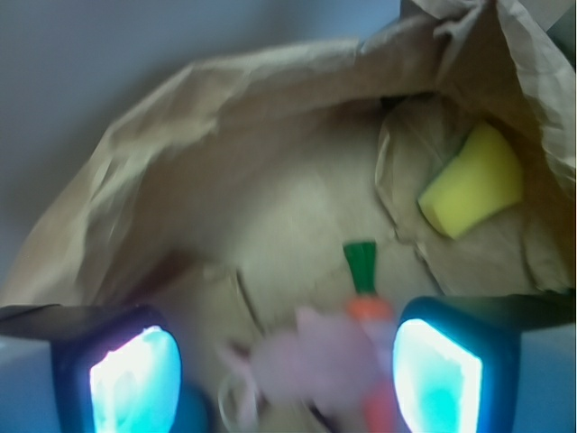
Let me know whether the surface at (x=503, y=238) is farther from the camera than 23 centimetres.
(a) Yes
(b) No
(b)
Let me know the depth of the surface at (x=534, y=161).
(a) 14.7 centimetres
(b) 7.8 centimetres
(a)
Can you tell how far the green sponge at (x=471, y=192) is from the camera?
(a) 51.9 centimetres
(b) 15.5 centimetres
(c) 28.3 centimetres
(b)
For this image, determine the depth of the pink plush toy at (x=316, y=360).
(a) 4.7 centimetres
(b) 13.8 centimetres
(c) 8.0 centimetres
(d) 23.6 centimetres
(b)
